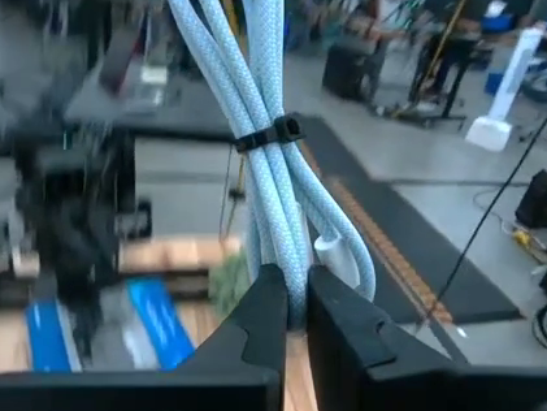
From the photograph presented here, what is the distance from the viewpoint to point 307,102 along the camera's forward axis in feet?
15.367

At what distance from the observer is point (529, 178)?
3705 millimetres

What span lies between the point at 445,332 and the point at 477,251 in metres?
0.851

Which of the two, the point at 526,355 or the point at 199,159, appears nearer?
the point at 526,355

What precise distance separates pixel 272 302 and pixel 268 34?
61mm

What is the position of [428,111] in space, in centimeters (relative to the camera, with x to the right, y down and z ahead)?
(166.4, -101.6, 460.8)

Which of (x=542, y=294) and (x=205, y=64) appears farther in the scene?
(x=542, y=294)

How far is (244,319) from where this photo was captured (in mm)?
74

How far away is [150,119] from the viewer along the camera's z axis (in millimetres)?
984

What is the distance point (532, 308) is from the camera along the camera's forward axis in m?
2.193

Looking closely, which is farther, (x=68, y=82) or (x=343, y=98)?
(x=343, y=98)

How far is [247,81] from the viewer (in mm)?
99

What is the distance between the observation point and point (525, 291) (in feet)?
7.575

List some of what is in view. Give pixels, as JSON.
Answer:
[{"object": "black tie", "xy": [273, 134]}]

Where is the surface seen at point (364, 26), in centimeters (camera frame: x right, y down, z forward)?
(105.4, -208.1, 494.7)

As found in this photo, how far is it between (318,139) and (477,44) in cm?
202.0

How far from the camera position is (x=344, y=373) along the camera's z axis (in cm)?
7.0

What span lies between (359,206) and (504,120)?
259.9cm
